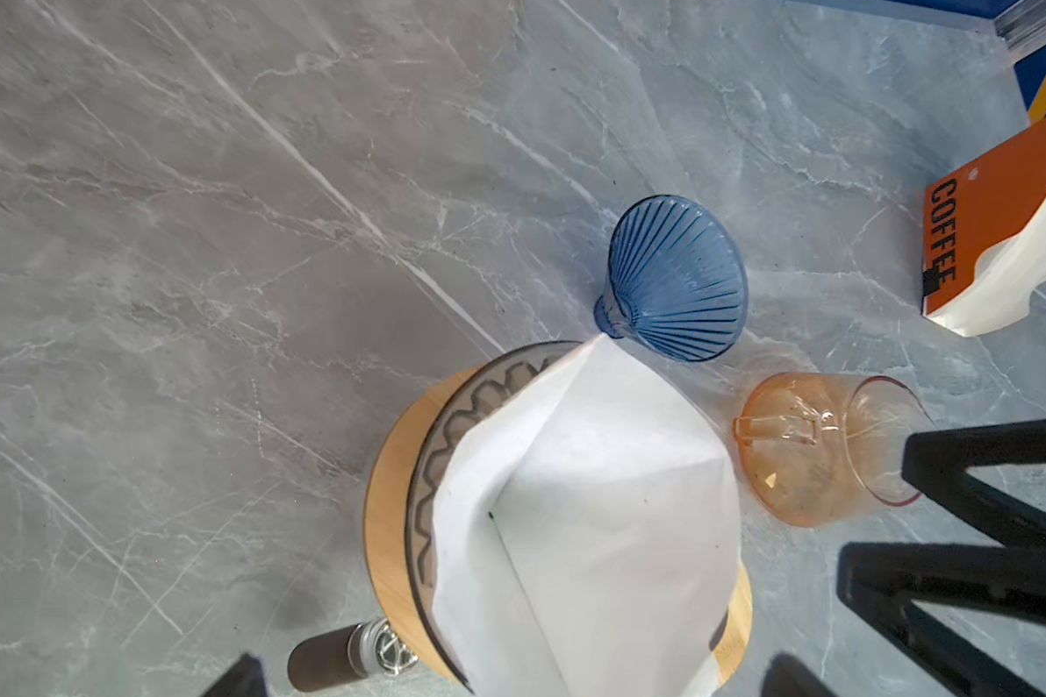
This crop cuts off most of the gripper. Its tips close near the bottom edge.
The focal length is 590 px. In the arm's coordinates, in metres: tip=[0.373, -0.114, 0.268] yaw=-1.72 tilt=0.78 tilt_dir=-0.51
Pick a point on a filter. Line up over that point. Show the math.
Filter: at (591, 533)
Where the gripper would land: (433, 630)
Error right in the image: about 0.071 m
Error up in the image: about 0.020 m
Image right, in the arm's axes = (cos(yaw), sin(yaw)) = (cos(-1.72), sin(-1.72)) = (-0.149, -0.989)
Image up, in the arm's axes = (-sin(yaw), cos(yaw)) = (0.989, -0.149)
Move = error right * image right + error up * image up = 0.071 * (-0.149, -0.989) + 0.020 * (0.989, -0.149) = (0.009, -0.073) m
Goal = tip + move = (0.373, -0.114) + (0.009, -0.073) = (0.382, -0.187) m
Length of the move = sqrt(0.009^2 + (-0.073)^2) = 0.074 m
Lined up before moving (within 0.02 m)? 0.074 >= 0.02, so no
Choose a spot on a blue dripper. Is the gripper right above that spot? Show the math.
Blue dripper: at (677, 276)
Where the gripper would land: (433, 630)
Error right in the image: about 0.188 m
Error up in the image: about 0.169 m
Image right, in the arm's axes = (cos(yaw), sin(yaw)) = (cos(-1.72), sin(-1.72)) = (-0.149, -0.989)
Image up, in the arm's axes = (-sin(yaw), cos(yaw)) = (0.989, -0.149)
Move = error right * image right + error up * image up = 0.188 * (-0.149, -0.989) + 0.169 * (0.989, -0.149) = (0.139, -0.211) m
Goal = tip + move = (0.373, -0.114) + (0.139, -0.211) = (0.512, -0.325) m
Length of the move = sqrt(0.139^2 + (-0.211)^2) = 0.253 m
Lined up (within 0.02 m)? 0.253 >= 0.02, so no
